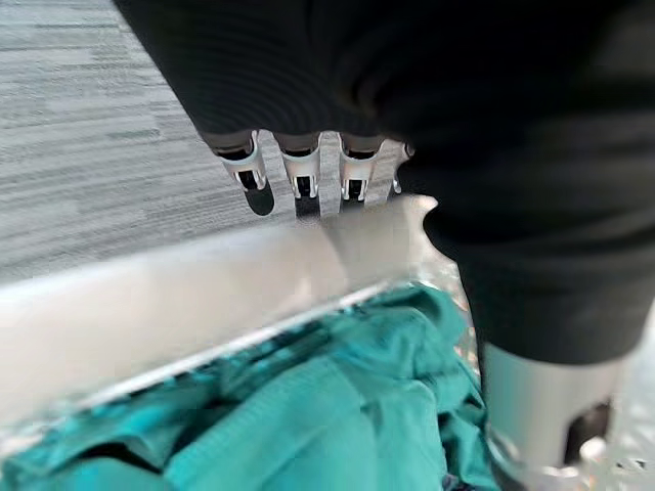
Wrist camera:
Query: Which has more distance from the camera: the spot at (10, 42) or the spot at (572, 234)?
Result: The spot at (10, 42) lies farther out.
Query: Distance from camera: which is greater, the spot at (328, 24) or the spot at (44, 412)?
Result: The spot at (44, 412).
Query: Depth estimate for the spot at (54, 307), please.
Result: Depth: 113 mm.
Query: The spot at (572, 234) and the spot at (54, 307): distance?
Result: It comes to 149 mm.
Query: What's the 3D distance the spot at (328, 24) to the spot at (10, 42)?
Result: Straight line: 779 mm.
